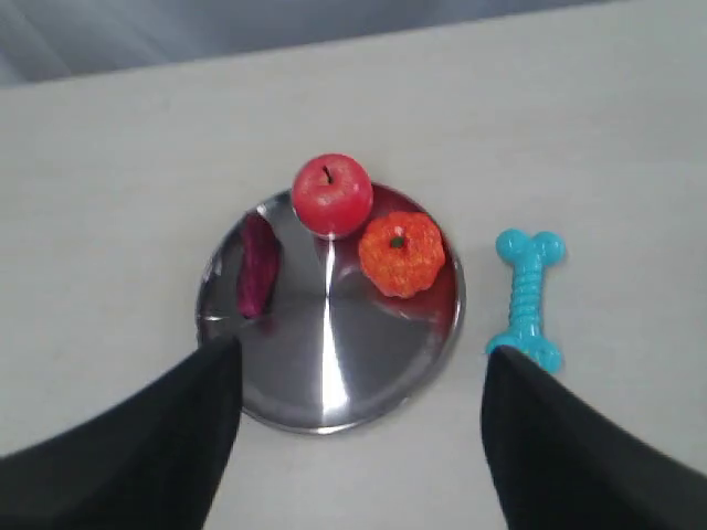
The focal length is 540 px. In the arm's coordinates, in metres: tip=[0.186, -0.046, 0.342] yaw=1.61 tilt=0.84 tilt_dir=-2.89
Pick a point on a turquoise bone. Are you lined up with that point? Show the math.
Turquoise bone: pixel (527, 298)
Spot straight below the gripper: (448, 484)
Error right in the picture ~ 0.081 m
Error up in the picture ~ 0.148 m
Picture right, in the arm's axes = (cos(yaw), sin(yaw)) = (cos(1.61), sin(1.61)) = (-0.039, 0.999)
Picture up, in the arm's axes = (-sin(yaw), cos(yaw)) = (-0.999, -0.039)
Move = error right * picture right + error up * picture up = 0.081 * (-0.039, 0.999) + 0.148 * (-0.999, -0.039) = (-0.151, 0.075) m
New position = tip + move = (0.186, -0.046) + (-0.151, 0.075) = (0.035, 0.029) m
Length of the move = sqrt((-0.151)**2 + 0.075**2) = 0.169 m
Lined up (within 0.02 m)? 0.169 >= 0.02, so no
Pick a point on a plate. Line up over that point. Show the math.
Plate: pixel (333, 375)
Spot straight below the gripper: (448, 484)
Error right in the picture ~ -0.097 m
Error up in the picture ~ 0.090 m
Picture right, in the arm's axes = (cos(yaw), sin(yaw)) = (cos(1.61), sin(1.61)) = (-0.039, 0.999)
Picture up, in the arm's axes = (-sin(yaw), cos(yaw)) = (-0.999, -0.039)
Move = error right * picture right + error up * picture up = -0.097 * (-0.039, 0.999) + 0.090 * (-0.999, -0.039) = (-0.086, -0.100) m
New position = tip + move = (0.186, -0.046) + (-0.086, -0.100) = (0.100, -0.146) m
Length of the move = sqrt((-0.086)**2 + (-0.100)**2) = 0.132 m
Lined up already (within 0.02 m)? 0.132 >= 0.02, so no
